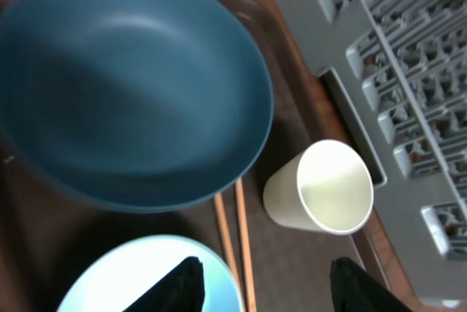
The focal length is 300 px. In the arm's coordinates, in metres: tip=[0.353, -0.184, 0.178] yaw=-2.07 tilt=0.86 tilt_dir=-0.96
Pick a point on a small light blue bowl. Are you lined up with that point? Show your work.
Small light blue bowl: at (119, 294)
Going straight down, the gripper lands at: (169, 262)
Gap right in the picture: about -0.030 m
Gap up in the picture: about -0.024 m
Picture right, in the arm's axes = (cos(yaw), sin(yaw)) = (cos(-2.07), sin(-2.07)) = (-0.479, -0.878)
Picture up, in the arm's axes = (-sin(yaw), cos(yaw)) = (0.878, -0.479)
Move = gap right * picture right + gap up * picture up = -0.030 * (-0.479, -0.878) + (-0.024) * (0.878, -0.479) = (-0.007, 0.038) m
New position = tip + move = (0.353, -0.184) + (-0.007, 0.038) = (0.346, -0.146) m
Length of the move = sqrt((-0.007)^2 + 0.038^2) = 0.039 m
Lined up (within 0.02 m)? 0.039 >= 0.02, so no
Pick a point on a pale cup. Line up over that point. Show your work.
Pale cup: at (324, 188)
Going straight down, the gripper lands at: (169, 262)
Gap right in the picture: about 0.130 m
Gap up in the picture: about 0.067 m
Picture right, in the arm's axes = (cos(yaw), sin(yaw)) = (cos(-2.07), sin(-2.07)) = (-0.479, -0.878)
Picture up, in the arm's axes = (-sin(yaw), cos(yaw)) = (0.878, -0.479)
Move = gap right * picture right + gap up * picture up = 0.130 * (-0.479, -0.878) + 0.067 * (0.878, -0.479) = (-0.003, -0.146) m
New position = tip + move = (0.353, -0.184) + (-0.003, -0.146) = (0.350, -0.330) m
Length of the move = sqrt((-0.003)^2 + (-0.146)^2) = 0.146 m
Already lined up (within 0.02 m)? 0.146 >= 0.02, so no
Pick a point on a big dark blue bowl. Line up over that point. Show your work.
Big dark blue bowl: at (126, 92)
Going straight down, the gripper lands at: (169, 262)
Gap right in the picture: about -0.048 m
Gap up in the picture: about 0.140 m
Picture right, in the arm's axes = (cos(yaw), sin(yaw)) = (cos(-2.07), sin(-2.07)) = (-0.479, -0.878)
Picture up, in the arm's axes = (-sin(yaw), cos(yaw)) = (0.878, -0.479)
Move = gap right * picture right + gap up * picture up = -0.048 * (-0.479, -0.878) + 0.140 * (0.878, -0.479) = (0.146, -0.025) m
New position = tip + move = (0.353, -0.184) + (0.146, -0.025) = (0.499, -0.209) m
Length of the move = sqrt(0.146^2 + (-0.025)^2) = 0.148 m
Already lined up (within 0.02 m)? 0.148 >= 0.02, so no
